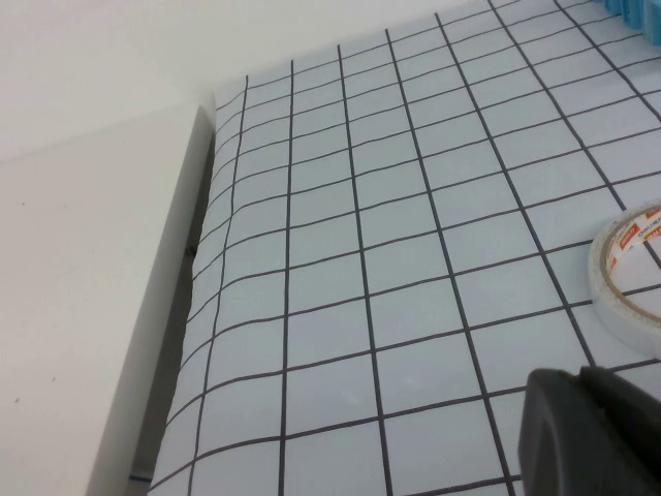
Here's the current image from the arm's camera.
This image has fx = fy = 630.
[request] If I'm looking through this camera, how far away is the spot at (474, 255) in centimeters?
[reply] 34.6
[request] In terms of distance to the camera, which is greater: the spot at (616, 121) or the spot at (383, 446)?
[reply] spot at (616, 121)
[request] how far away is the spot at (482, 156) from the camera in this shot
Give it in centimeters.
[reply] 41.2
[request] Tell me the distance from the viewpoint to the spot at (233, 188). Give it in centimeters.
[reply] 47.8
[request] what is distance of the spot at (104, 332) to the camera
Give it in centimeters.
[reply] 40.6
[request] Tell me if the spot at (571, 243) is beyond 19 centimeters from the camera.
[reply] Yes.
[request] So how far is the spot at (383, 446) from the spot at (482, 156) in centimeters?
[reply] 21.5
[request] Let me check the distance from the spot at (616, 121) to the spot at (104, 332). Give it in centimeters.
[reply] 35.0
